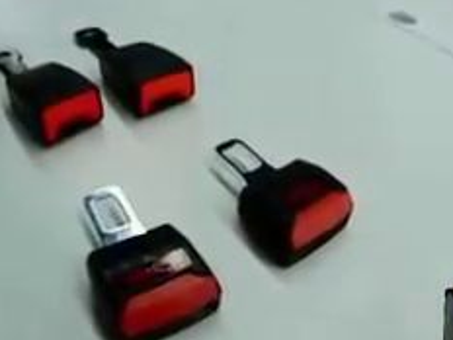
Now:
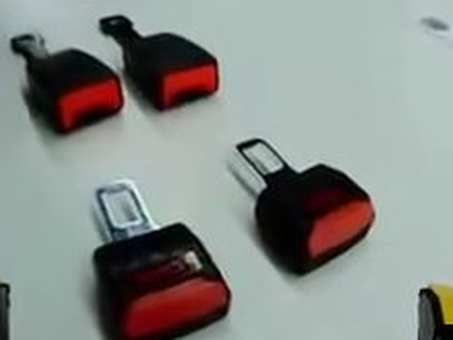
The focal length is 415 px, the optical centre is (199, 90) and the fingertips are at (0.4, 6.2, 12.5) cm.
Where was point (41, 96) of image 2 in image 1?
[24, 110]
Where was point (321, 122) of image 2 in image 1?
[295, 120]
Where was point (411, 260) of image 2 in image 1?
[395, 249]
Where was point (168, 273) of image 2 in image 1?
[159, 272]
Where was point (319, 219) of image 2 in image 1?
[300, 213]
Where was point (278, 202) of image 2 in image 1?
[259, 198]
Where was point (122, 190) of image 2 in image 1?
[108, 197]
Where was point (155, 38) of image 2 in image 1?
[130, 47]
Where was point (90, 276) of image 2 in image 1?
[85, 280]
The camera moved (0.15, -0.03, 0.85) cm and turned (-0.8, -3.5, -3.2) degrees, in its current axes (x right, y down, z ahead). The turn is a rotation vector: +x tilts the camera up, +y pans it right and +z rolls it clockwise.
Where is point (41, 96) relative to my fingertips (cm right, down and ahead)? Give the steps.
In image 1: (24, 110)
Lens distortion: too large to triangulate
Depth by eye ≈ 26.3 cm
Right of the camera ≈ -10.5 cm
Down from the camera ≈ 0.4 cm
Offset = (right, down, depth) - fingertips = (-10.5, 0.4, 26.3) - (0.4, 6.2, 12.5) = (-10.9, -5.8, 13.8) cm
Would closing now pinch that exact spot? no
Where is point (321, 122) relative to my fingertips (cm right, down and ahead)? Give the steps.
In image 1: (295, 120)
Lens distortion: small
With the camera's turn undone = (295, 120) rotated by (0.8, 3.5, 3.2) degrees = (320, 121)
Shift in x = 320 - 321 = -1 px, too small to triangulate
Depth by eye ≈ 29.0 cm
Right of the camera ≈ 8.8 cm
Down from the camera ≈ 2.3 cm
Offset = (right, down, depth) - fingertips = (8.8, 2.3, 29.0) - (0.4, 6.2, 12.5) = (8.4, -3.9, 16.5) cm
Would closing now pinch that exact spot? no
